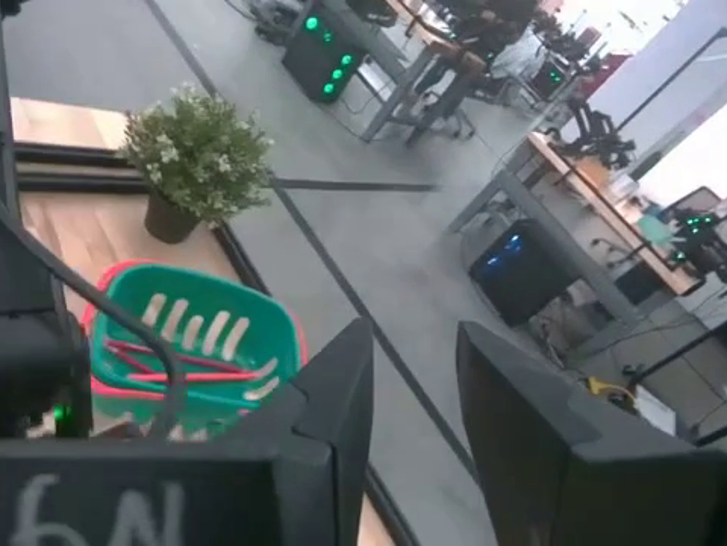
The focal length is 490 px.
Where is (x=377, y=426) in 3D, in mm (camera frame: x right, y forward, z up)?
(57, 1921, -603)

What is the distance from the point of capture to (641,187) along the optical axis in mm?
3282

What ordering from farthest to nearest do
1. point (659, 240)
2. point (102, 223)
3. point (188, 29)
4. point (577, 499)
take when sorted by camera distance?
point (188, 29) → point (659, 240) → point (102, 223) → point (577, 499)

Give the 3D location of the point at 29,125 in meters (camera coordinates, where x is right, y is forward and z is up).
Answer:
(-0.484, 0.705, 0.214)

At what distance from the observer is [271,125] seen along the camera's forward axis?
3049 millimetres

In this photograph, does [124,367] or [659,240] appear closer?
[124,367]

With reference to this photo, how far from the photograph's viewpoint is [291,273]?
2.230m

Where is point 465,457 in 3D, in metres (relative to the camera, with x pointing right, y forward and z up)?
(0.440, 2.096, -0.791)

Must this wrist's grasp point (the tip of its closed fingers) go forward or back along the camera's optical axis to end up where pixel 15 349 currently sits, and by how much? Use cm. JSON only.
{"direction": "forward", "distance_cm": 8.6}

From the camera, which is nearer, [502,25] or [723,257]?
[723,257]

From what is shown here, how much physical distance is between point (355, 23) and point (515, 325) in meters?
2.389

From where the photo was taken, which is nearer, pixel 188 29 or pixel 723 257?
pixel 723 257

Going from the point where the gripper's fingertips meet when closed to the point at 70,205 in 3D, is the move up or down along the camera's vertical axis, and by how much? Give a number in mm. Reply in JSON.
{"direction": "up", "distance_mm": 109}

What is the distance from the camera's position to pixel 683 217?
300.9 centimetres

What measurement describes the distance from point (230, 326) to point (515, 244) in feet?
8.790

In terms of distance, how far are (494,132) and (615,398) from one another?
2.255 meters

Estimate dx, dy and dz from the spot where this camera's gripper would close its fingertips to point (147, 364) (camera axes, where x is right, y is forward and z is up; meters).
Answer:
(-0.262, 0.458, -0.088)

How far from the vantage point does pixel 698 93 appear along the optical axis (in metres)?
3.175

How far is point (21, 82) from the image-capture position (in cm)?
211.6

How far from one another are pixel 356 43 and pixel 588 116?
66.19 inches

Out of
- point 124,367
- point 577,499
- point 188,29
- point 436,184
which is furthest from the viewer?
point 436,184

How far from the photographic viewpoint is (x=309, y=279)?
227.7 centimetres

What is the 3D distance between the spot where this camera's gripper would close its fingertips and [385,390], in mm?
2029

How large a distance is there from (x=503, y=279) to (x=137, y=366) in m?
2.821

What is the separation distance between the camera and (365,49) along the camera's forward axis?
3438mm

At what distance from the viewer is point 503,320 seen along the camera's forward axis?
10.308 ft

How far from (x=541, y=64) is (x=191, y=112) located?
11.871 ft
